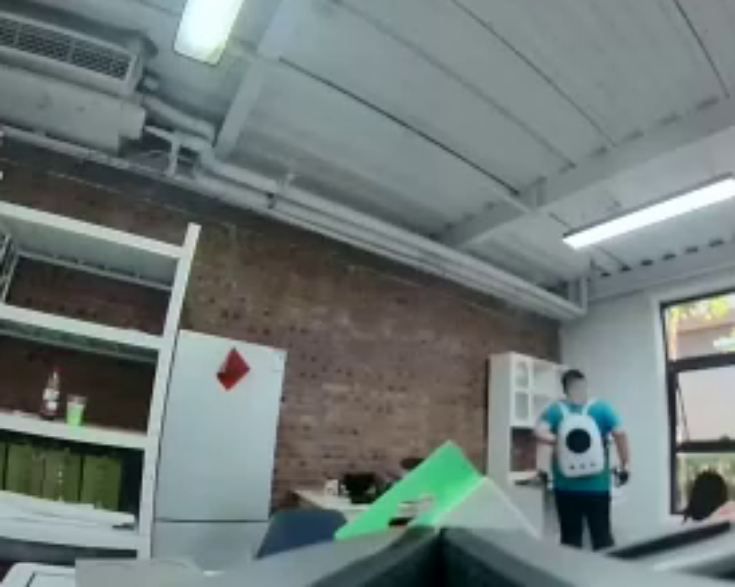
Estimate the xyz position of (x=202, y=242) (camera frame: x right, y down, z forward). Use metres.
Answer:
(-1.054, -0.332, 2.547)

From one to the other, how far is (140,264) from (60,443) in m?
0.951

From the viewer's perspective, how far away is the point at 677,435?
3.077 metres

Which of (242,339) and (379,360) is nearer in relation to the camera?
(242,339)

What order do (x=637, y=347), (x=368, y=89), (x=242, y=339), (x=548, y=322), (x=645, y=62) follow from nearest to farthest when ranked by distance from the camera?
(x=645, y=62)
(x=368, y=89)
(x=242, y=339)
(x=637, y=347)
(x=548, y=322)

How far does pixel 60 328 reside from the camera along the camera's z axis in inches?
58.40

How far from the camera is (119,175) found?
7.724 feet

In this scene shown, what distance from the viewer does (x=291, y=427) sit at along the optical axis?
2.519 meters

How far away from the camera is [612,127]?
6.662 feet

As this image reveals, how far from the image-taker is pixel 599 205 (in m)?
2.739

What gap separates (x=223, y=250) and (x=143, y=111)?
96.8 cm

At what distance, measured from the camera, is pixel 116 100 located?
1.877m

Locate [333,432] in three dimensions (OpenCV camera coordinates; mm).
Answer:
(-240, 943, 2655)

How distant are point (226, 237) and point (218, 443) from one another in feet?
4.577

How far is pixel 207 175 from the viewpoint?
237.5 centimetres

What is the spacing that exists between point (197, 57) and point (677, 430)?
4.603m

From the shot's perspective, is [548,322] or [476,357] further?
[548,322]

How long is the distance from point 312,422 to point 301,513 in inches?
43.55

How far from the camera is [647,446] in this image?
3.166m

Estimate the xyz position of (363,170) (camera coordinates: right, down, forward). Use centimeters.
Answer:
(-3.7, -86.9, 281.7)

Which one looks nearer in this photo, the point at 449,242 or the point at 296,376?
the point at 296,376

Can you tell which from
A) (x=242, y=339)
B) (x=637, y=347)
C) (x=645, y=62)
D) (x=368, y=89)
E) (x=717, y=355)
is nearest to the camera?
(x=645, y=62)

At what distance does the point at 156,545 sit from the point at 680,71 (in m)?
3.308
